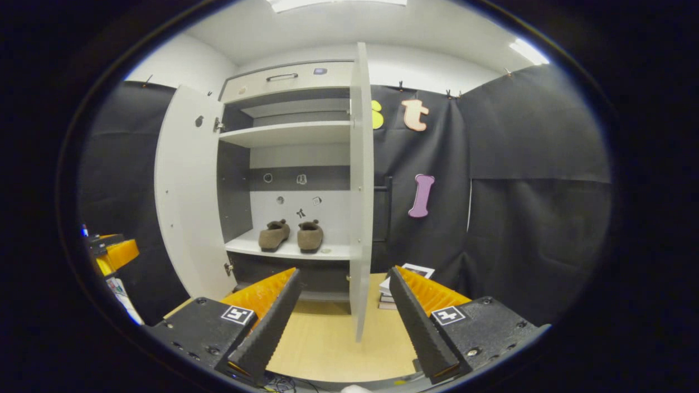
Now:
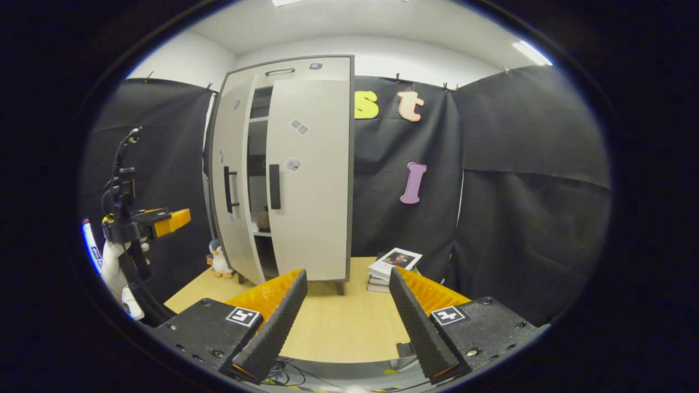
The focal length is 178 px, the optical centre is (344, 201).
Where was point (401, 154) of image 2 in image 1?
[408, 165]
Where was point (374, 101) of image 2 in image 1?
[379, 111]
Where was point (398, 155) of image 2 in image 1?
[405, 167]
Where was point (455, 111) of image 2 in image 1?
[459, 118]
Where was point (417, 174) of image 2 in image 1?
[425, 186]
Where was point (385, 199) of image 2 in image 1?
[393, 214]
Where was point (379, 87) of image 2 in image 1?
[383, 96]
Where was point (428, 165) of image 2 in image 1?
[436, 176]
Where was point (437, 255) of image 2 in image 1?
[448, 267]
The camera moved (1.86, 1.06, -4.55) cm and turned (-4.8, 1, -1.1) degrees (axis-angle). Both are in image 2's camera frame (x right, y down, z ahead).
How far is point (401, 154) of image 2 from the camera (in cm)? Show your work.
Match in image 1: (408, 165)
Lens distortion: too large to triangulate
Estimated depth ≈ 106.8 cm
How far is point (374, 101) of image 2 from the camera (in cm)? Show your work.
Match in image 1: (379, 111)
Lens distortion: too large to triangulate
Estimated depth ≈ 99.1 cm
